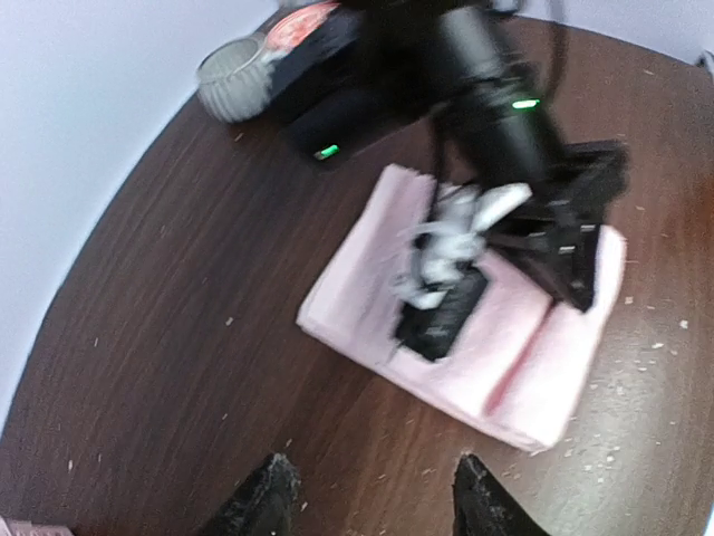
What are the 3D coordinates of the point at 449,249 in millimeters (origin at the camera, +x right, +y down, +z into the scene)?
(36, -13, 162)

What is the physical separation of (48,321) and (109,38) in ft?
1.223

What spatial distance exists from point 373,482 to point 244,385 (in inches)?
4.76

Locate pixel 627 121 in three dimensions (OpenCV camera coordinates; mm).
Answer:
(266, -161, 297)

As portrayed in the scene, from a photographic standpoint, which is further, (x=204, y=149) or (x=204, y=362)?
(x=204, y=149)

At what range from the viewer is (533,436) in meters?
0.183

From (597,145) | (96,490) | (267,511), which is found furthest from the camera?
(96,490)

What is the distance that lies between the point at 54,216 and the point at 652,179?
67.6cm

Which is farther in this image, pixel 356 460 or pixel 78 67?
pixel 78 67

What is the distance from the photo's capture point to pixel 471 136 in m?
0.170

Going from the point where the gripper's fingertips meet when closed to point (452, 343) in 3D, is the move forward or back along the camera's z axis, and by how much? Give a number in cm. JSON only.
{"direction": "forward", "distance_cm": 8.0}

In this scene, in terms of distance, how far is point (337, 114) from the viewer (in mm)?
177

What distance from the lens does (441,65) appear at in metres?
0.150

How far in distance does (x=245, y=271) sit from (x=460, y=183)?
197 mm

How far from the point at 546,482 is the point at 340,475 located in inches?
5.41

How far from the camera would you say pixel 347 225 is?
0.310 m

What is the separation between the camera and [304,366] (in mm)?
268

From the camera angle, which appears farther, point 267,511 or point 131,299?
point 131,299

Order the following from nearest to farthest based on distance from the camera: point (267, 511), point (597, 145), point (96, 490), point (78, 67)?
1. point (267, 511)
2. point (597, 145)
3. point (96, 490)
4. point (78, 67)

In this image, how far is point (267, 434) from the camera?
0.829 ft

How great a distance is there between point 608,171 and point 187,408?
1.080ft

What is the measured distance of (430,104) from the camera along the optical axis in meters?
0.173

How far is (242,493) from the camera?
71mm

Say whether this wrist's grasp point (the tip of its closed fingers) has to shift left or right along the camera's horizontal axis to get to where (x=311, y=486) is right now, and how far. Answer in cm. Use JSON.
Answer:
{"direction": "left", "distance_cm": 3.9}

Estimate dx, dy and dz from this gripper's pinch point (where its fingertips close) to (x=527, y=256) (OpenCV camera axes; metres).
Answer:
(0.085, -0.065, 0.097)

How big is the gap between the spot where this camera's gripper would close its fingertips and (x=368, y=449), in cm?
15.5

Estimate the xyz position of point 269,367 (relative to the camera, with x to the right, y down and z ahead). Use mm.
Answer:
(-74, 67, 274)
